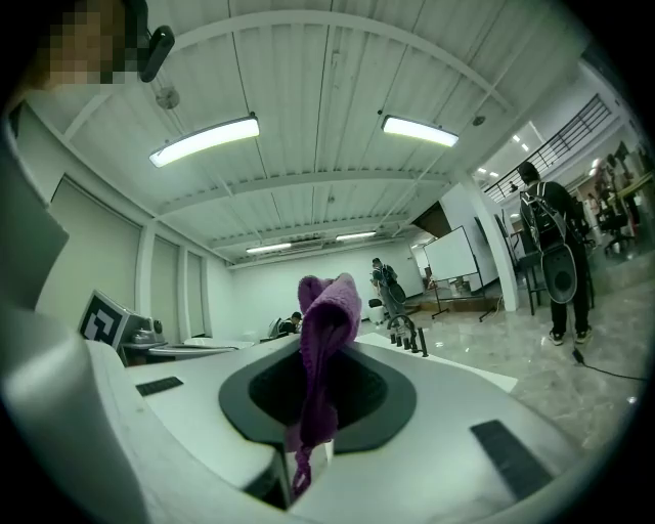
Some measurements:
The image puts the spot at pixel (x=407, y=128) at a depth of 1.25 m.
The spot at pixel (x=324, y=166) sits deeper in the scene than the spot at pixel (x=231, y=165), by 0.40 m.
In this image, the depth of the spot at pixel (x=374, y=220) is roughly 3.95 m.
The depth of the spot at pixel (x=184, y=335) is 2.23 m.
